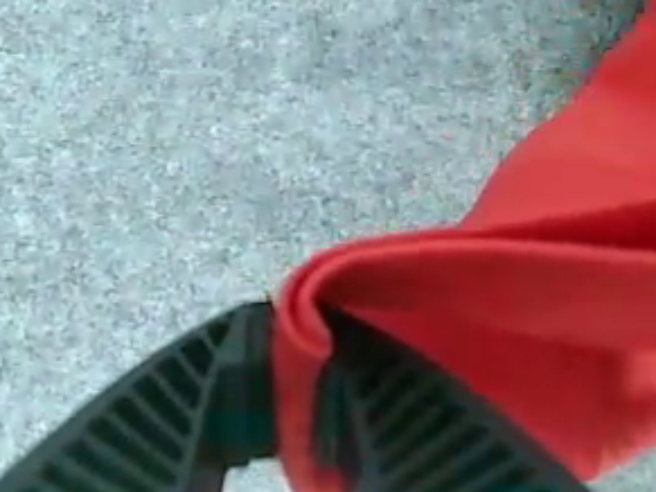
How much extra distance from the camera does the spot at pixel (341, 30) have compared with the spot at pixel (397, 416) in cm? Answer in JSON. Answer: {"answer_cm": 15}
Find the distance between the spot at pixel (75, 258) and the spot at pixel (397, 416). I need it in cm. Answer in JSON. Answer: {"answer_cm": 20}
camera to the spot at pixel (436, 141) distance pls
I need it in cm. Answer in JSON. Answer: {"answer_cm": 27}
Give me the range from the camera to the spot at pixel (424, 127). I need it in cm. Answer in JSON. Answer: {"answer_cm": 27}
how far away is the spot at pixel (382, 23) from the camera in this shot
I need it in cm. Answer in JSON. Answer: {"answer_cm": 26}
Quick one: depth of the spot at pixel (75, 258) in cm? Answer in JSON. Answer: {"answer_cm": 29}
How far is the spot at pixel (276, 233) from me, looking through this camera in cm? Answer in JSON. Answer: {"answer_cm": 28}
